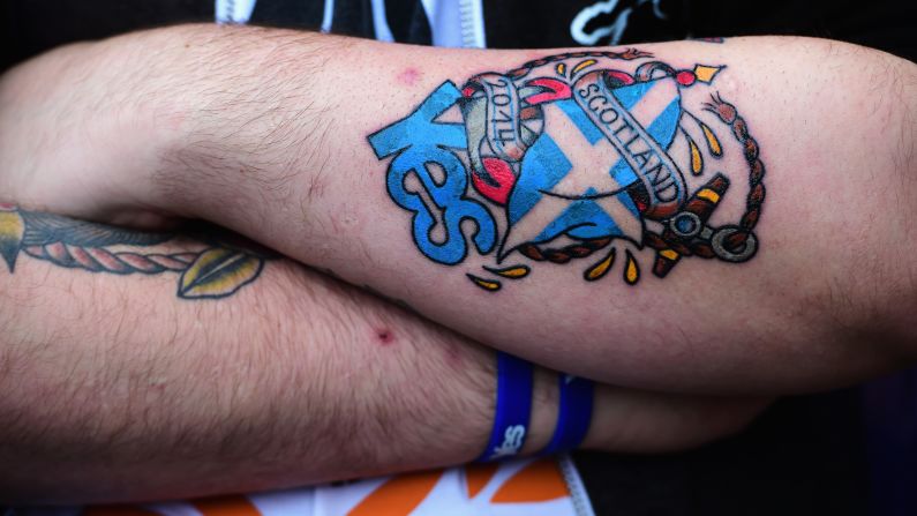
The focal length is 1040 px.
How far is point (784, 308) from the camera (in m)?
0.374
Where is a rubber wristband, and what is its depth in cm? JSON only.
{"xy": [510, 408], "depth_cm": 41.4}
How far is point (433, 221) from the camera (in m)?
0.375
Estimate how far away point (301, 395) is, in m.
0.395
